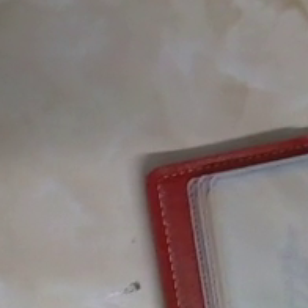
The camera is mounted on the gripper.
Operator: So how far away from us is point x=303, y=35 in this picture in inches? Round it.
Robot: 9
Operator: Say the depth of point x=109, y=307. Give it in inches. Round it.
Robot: 8
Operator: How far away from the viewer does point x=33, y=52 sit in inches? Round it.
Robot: 7
